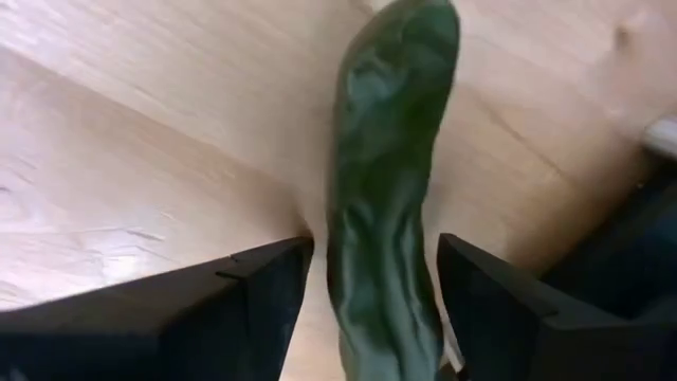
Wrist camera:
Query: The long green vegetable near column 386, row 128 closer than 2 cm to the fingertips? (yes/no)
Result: No.
